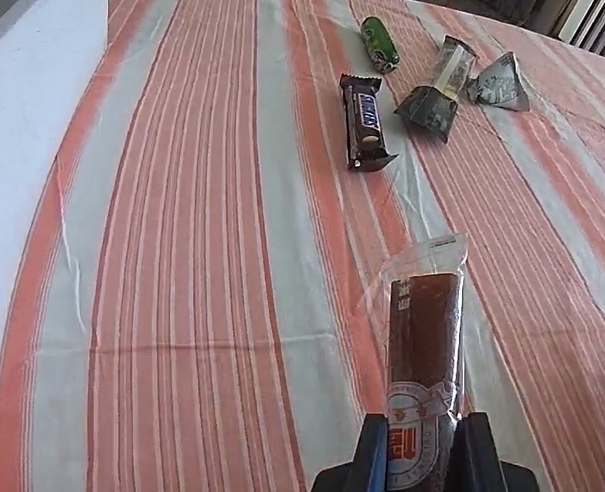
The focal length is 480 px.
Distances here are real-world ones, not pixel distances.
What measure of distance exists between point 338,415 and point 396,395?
76 millimetres

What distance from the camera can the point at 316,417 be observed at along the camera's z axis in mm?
179

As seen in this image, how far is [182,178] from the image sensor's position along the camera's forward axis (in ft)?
0.85

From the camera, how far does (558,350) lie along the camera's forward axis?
0.22m

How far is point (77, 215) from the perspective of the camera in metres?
0.23

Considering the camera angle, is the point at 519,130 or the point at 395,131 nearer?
the point at 395,131

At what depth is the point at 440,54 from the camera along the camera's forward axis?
0.44m

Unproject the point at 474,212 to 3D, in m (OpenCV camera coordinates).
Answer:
(0.105, -0.022, 0.280)

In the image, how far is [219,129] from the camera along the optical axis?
294mm

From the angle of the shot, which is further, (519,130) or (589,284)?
(519,130)

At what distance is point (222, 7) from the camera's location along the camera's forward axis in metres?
0.44

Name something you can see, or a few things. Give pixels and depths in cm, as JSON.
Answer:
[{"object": "long brown snack bar", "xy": [423, 363], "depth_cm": 11.1}, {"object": "dark wedge packet", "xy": [436, 100], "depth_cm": 34.0}, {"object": "green packet", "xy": [379, 45], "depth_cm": 38.7}, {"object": "silver triangular packet", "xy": [501, 84], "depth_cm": 37.1}]

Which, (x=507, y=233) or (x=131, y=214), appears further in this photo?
(x=507, y=233)

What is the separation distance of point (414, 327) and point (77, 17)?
0.918ft

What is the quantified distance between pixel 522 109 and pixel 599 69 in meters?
0.33

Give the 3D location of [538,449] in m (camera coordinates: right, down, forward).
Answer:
(0.102, 0.090, 0.177)

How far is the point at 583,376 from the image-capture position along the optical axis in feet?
0.68

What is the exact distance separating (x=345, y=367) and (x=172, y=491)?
0.290 feet
